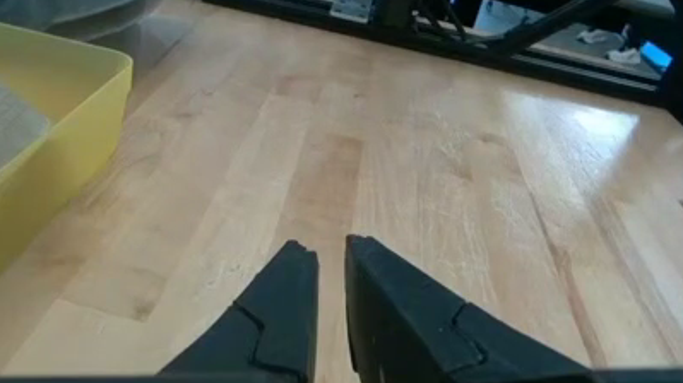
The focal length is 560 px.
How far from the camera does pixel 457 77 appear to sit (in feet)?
2.185

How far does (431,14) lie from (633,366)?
21.49 inches

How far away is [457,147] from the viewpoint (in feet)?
1.674

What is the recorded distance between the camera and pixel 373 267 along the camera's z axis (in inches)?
3.58

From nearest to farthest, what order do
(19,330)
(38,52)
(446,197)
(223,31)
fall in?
(19,330), (38,52), (446,197), (223,31)

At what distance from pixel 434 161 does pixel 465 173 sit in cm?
2.7

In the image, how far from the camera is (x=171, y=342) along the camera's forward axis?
260 millimetres

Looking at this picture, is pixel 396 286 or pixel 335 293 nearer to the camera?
pixel 396 286

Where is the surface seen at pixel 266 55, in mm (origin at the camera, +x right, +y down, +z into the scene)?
(-83, -149, 594)

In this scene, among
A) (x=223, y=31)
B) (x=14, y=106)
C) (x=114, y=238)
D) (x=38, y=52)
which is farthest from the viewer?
(x=223, y=31)

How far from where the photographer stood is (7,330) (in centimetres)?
23.9

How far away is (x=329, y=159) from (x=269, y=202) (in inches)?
3.28

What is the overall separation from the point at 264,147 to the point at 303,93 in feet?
0.410

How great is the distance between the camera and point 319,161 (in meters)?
0.433

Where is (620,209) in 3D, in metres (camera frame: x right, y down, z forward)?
(0.226, 0.014, 0.483)

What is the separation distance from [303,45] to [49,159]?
42.2 cm

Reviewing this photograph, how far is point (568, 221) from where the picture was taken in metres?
0.447

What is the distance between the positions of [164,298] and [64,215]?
89 mm

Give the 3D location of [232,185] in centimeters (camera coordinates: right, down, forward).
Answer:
(-7.6, -0.4, 37.8)

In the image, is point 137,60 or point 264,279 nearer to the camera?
point 264,279

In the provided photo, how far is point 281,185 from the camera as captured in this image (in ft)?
1.290

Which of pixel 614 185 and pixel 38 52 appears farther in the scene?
pixel 614 185

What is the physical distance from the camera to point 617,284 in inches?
15.44
